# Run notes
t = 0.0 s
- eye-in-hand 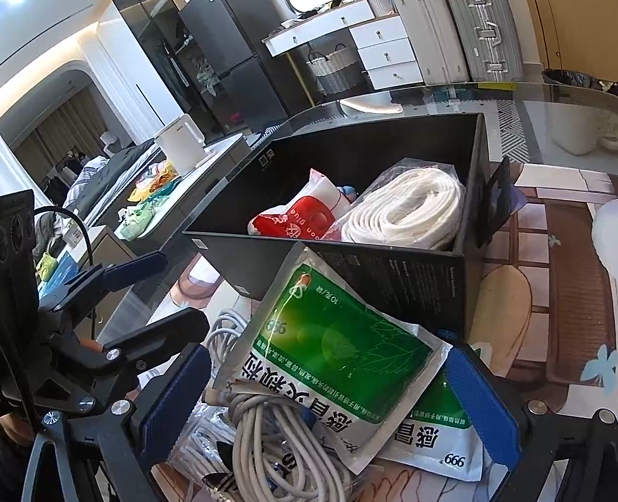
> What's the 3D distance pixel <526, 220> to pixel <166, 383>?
22.1 centimetres
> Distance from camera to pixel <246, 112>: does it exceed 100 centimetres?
yes
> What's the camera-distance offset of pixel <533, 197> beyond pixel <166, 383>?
8.9 centimetres
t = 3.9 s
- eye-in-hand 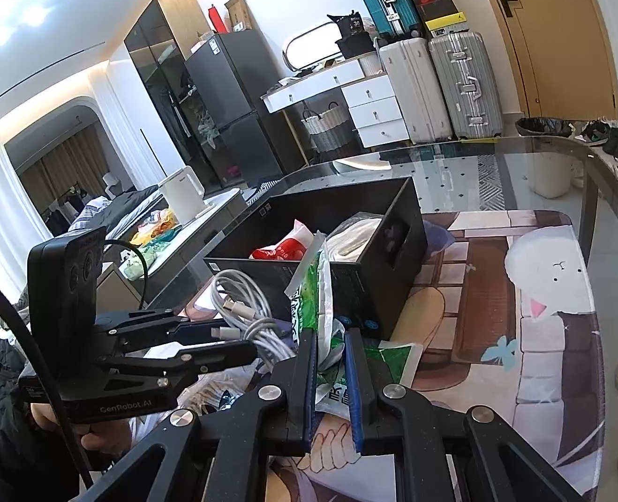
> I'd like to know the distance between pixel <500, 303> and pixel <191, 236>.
103.7 centimetres
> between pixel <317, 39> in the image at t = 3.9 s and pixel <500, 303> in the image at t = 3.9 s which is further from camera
pixel <317, 39> in the image at t = 3.9 s
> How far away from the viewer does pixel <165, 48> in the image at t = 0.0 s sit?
203.7 centimetres
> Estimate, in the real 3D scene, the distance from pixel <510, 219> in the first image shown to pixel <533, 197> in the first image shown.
3.4 centimetres
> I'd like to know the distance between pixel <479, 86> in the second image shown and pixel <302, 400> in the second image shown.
183.7 centimetres
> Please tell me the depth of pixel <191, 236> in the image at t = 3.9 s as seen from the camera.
102.7 centimetres
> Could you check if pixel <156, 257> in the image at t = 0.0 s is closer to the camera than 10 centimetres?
no
